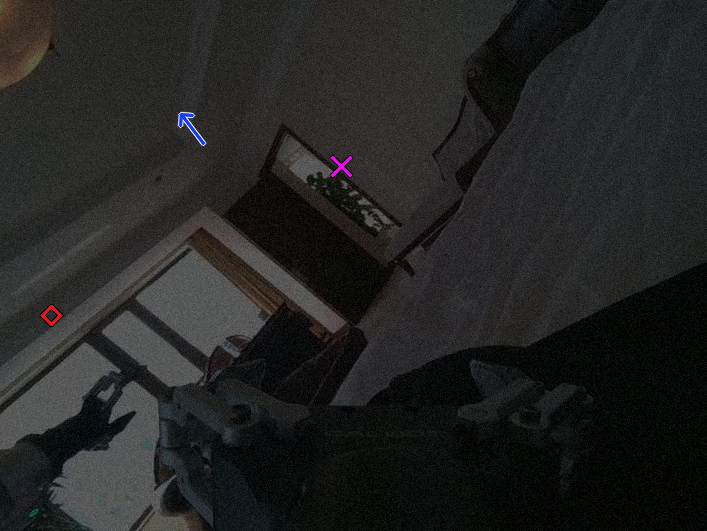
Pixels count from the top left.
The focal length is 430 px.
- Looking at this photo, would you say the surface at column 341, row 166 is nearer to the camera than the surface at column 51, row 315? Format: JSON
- {"answer": false}
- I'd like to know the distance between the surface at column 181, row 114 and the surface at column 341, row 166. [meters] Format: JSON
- {"answer_m": 1.64}
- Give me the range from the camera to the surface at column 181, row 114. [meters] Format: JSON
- {"answer_m": 3.69}
